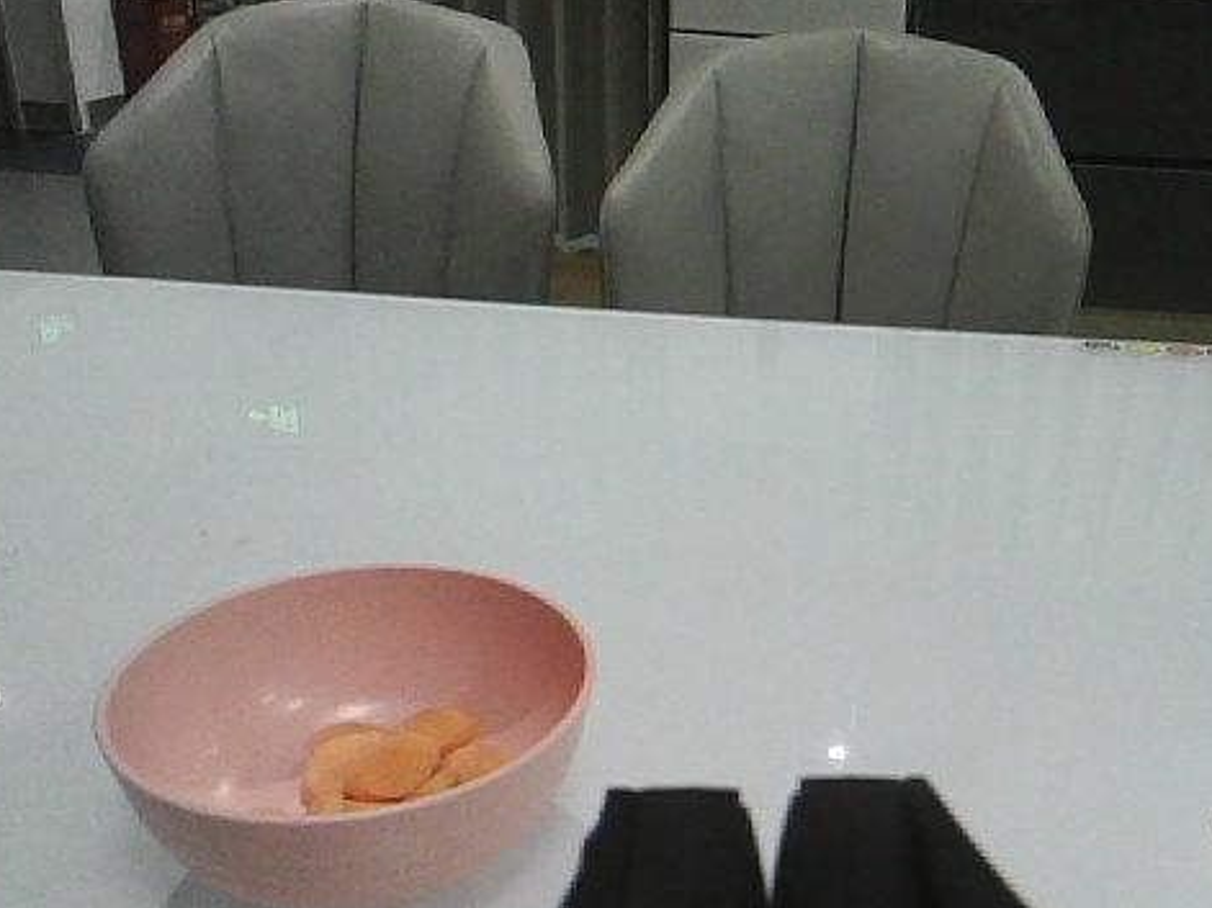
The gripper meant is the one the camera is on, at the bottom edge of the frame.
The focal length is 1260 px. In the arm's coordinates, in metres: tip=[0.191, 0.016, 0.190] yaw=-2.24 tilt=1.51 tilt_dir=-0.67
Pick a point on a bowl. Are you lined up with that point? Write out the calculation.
Bowl: at (340, 729)
Where the gripper would land, going straight down: below the image
Gap right in the image ~ -0.130 m
Gap up in the image ~ 0.245 m
Image right, in the arm's axes = (cos(yaw), sin(yaw)) = (cos(-2.24), sin(-2.24)) = (-0.620, -0.784)
Image up, in the arm's axes = (-sin(yaw), cos(yaw)) = (0.784, -0.620)
Move = gap right * image right + gap up * image up = -0.130 * (-0.620, -0.784) + 0.245 * (0.784, -0.620) = (0.273, -0.050) m
Goal = tip + move = (0.191, 0.016) + (0.273, -0.050) = (0.464, -0.034) m
Length of the move = sqrt(0.273**2 + (-0.050)**2) = 0.278 m
Lined up (within 0.02 m)? 0.278 >= 0.02, so no
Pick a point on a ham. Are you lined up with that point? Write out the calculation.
Ham: at (400, 757)
Where the gripper would land, going straight down: below the image
Gap right in the image ~ -0.107 m
Gap up in the image ~ 0.229 m
Image right, in the arm's axes = (cos(yaw), sin(yaw)) = (cos(-2.24), sin(-2.24)) = (-0.620, -0.784)
Image up, in the arm's axes = (-sin(yaw), cos(yaw)) = (0.784, -0.620)
Move = gap right * image right + gap up * image up = -0.107 * (-0.620, -0.784) + 0.229 * (0.784, -0.620) = (0.246, -0.058) m
Goal = tip + move = (0.191, 0.016) + (0.246, -0.058) = (0.437, -0.042) m
Length of the move = sqrt(0.246**2 + (-0.058)**2) = 0.253 m
Lined up (within 0.02 m)? 0.253 >= 0.02, so no
